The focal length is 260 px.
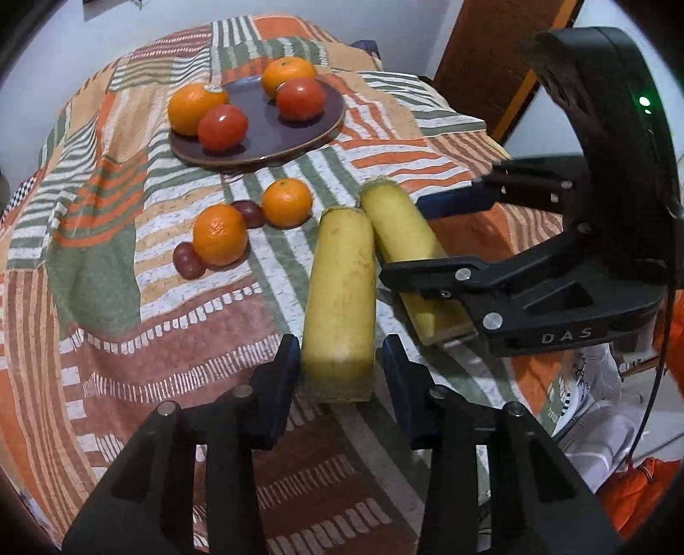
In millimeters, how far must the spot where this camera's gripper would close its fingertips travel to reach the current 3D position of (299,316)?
29

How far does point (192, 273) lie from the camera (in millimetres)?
143

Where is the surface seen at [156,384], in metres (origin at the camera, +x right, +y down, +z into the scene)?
(-0.106, 0.062, 0.112)

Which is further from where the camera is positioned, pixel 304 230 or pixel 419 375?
pixel 304 230

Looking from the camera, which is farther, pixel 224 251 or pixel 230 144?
pixel 230 144

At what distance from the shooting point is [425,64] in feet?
5.141

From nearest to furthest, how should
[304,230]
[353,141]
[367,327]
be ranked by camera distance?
[367,327], [304,230], [353,141]

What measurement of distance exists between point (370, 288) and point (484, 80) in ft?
6.946

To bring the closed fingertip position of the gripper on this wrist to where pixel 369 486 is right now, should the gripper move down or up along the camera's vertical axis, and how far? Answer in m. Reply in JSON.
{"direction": "down", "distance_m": 0.068}

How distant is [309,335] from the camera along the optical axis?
11.4 centimetres

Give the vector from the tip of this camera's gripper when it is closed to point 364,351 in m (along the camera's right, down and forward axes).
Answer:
(0.009, -0.002, -0.022)

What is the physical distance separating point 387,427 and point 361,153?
0.696 ft

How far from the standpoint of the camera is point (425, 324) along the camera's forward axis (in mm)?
125

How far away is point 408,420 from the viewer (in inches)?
2.70

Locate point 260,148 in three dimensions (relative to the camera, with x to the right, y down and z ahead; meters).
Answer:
(-0.076, -0.116, 0.213)

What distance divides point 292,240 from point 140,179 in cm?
17.5

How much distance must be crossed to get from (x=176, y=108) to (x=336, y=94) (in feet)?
0.569

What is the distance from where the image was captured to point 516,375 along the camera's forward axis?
133 millimetres

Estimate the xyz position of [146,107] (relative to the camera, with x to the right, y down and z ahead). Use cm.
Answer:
(-27.6, -23.7, 23.3)

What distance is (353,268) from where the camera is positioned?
128 mm

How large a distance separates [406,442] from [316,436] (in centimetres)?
4.5

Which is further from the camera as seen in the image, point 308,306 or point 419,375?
point 308,306

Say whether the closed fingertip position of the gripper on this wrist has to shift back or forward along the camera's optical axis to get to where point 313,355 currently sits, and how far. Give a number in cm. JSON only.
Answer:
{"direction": "back", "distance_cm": 2.3}

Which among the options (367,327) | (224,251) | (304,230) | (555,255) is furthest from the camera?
(304,230)

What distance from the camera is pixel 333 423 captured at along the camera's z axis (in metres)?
0.116

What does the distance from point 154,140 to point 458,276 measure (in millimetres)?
306

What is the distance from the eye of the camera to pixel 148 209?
0.167m
